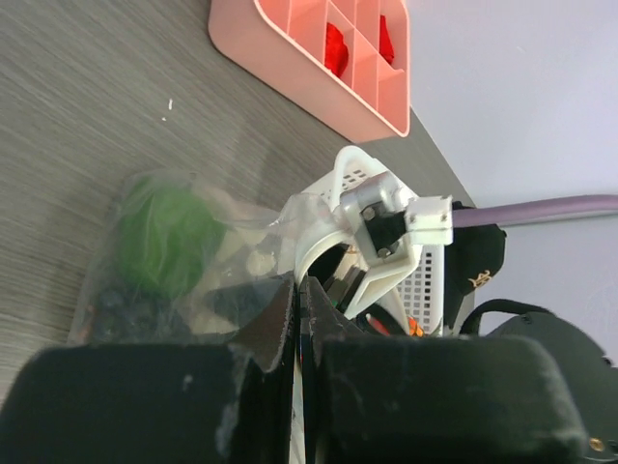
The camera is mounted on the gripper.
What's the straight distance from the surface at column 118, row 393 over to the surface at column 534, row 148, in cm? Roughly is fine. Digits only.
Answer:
94
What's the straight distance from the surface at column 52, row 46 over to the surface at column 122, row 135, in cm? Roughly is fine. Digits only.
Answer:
8
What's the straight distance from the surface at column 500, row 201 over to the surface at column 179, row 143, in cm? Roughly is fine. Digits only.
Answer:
91
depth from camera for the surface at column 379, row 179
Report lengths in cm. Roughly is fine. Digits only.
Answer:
17
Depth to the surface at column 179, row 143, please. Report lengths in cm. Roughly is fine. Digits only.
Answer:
36
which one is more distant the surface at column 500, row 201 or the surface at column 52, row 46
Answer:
surface at column 500, row 201
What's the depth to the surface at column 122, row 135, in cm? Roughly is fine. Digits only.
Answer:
32
